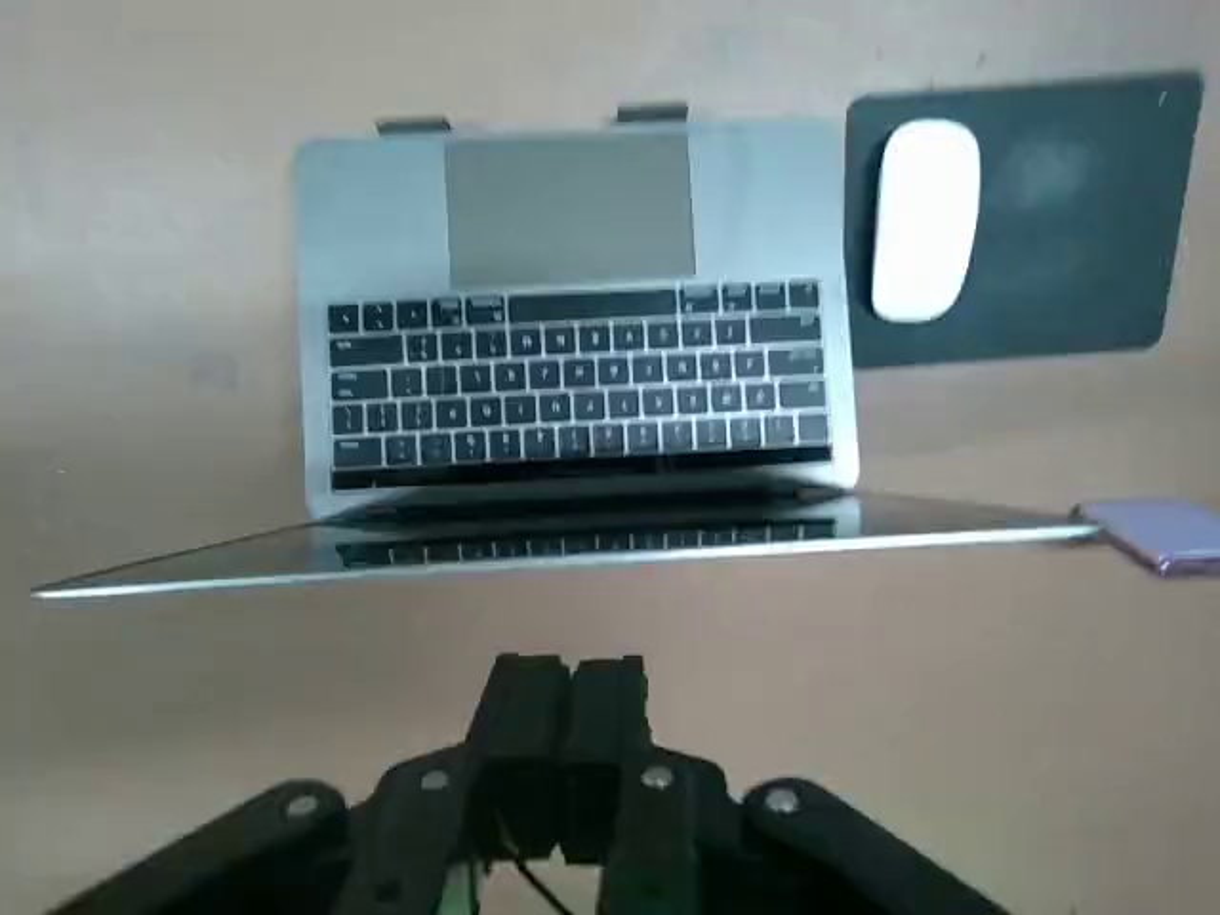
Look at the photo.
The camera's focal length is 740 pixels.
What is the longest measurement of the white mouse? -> about 11.5cm
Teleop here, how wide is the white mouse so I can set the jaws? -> about 6.1cm
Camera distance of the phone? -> about 45.3cm
